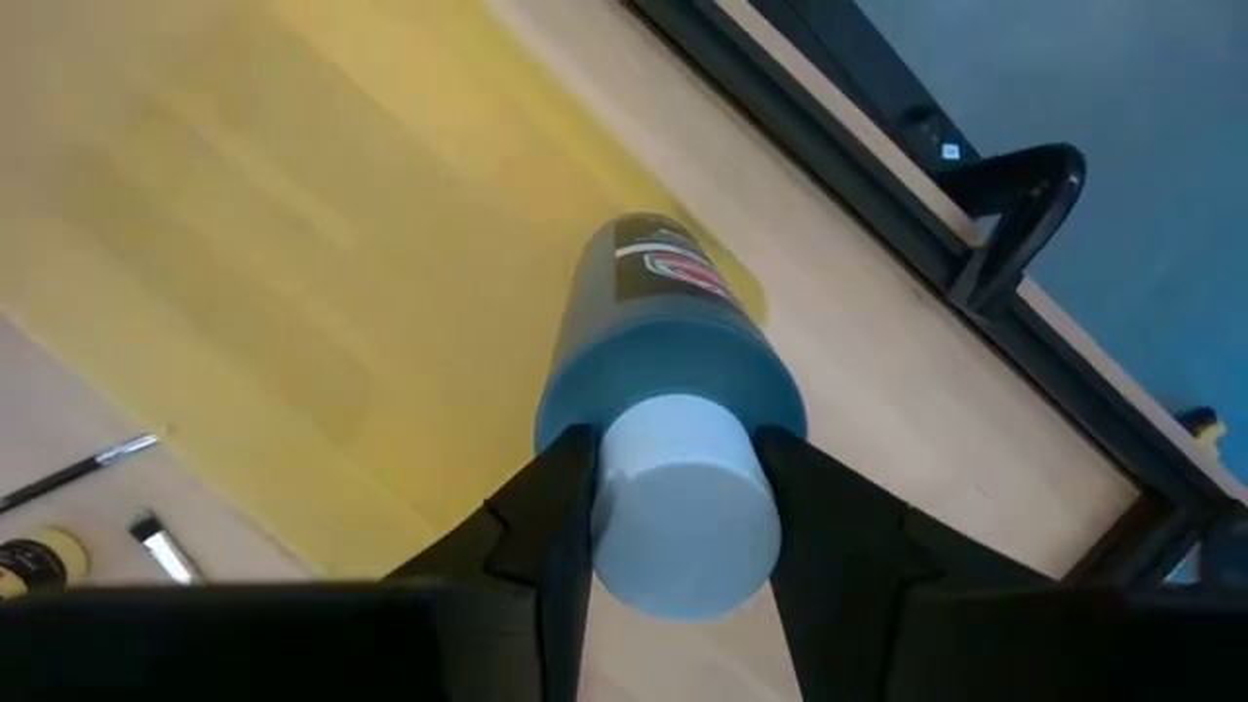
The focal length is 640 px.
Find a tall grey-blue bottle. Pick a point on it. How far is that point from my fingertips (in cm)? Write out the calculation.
Where the fingertips would meet: pixel (682, 454), depth ≈ 10.9 cm
Tall grey-blue bottle: pixel (669, 373), depth ≈ 10.5 cm
Ahead = object depth - fingertip depth = 10.5 - 10.9 = -0.4 cm
Right of the fingertips ≈ -0.3 cm
Down from the fingertips ≈ -1.4 cm
Distance = √(ahead² + right² + down²) = √((-0.4)² + (-0.3)² + (-1.4)²) = 1.5 cm
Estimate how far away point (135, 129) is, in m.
0.27
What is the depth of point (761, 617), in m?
0.31
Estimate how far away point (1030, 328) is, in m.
0.28
